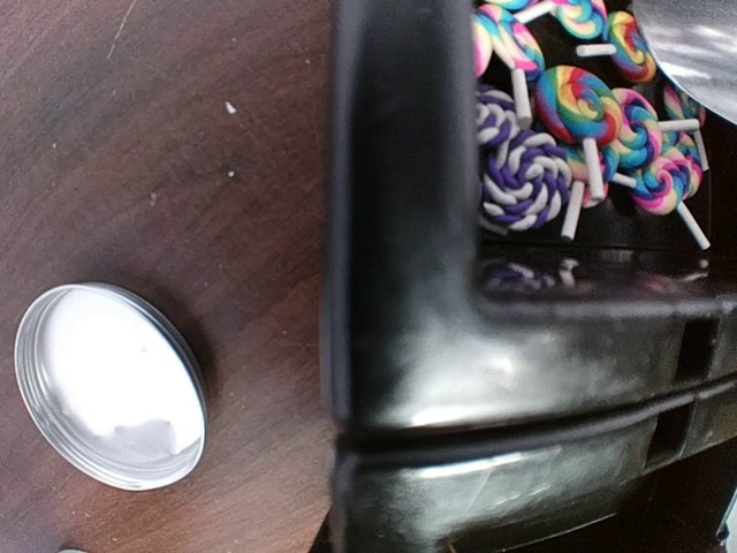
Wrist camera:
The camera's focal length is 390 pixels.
Query: Work out how far the spot at (517, 15) is from the spot at (669, 32). (in cm) Answer in JSON.
Result: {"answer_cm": 6.6}
Query: Measure how far the spot at (153, 504) and the spot at (371, 166) are from each other. (in cm) Answer in JSON.
Result: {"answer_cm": 18.2}
Query: Check whether the distance from the camera to the spot at (153, 504) exceeds 6 cm. Answer in JSON.
Result: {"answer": true}
Query: Work out how far the spot at (298, 404) is from the spot at (50, 381). (in cm) Answer in JSON.
Result: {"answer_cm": 11.2}
Query: Estimate depth: the spot at (669, 32). (in cm) Answer in JSON.
Result: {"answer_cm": 9.3}
Query: Tell me the depth offset from the spot at (371, 166) to the spot at (298, 404). (in cm) Answer in JSON.
Result: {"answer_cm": 9.3}
